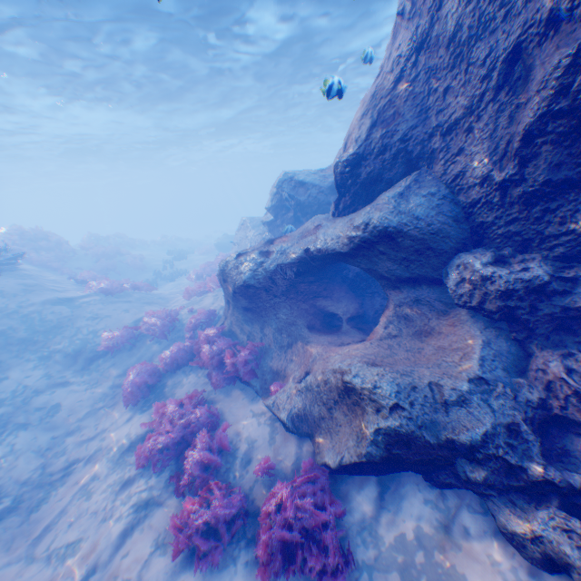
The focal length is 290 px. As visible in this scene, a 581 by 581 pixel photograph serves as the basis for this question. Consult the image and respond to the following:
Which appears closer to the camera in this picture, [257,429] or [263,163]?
[257,429]

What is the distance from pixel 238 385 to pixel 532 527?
6.48 meters

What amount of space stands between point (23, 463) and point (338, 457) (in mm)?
7974

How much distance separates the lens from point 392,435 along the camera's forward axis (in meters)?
4.41

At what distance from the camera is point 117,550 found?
5.37 metres

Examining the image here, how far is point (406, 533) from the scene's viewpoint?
4449 millimetres

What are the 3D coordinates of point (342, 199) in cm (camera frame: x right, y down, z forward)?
(136, -238, 757)

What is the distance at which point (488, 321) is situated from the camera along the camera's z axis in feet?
16.9

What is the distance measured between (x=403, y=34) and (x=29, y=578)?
1223 centimetres

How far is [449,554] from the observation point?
13.2 feet

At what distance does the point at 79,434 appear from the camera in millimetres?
8148

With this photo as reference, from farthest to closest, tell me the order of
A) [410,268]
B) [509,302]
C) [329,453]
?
[410,268] → [329,453] → [509,302]

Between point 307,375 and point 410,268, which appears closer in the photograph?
point 410,268

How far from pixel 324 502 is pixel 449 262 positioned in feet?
15.9

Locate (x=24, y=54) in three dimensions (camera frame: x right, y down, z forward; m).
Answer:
(-13.55, -12.03, 14.77)

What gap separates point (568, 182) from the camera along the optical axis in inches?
155

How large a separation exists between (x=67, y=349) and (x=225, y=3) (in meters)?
16.0

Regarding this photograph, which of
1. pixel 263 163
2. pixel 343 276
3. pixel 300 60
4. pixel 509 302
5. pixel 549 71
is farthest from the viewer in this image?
pixel 263 163

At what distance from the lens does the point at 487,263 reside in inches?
190

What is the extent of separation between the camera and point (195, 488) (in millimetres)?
5734

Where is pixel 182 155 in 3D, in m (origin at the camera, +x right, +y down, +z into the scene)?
(-16.64, -20.85, 44.94)

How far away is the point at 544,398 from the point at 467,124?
4486 mm
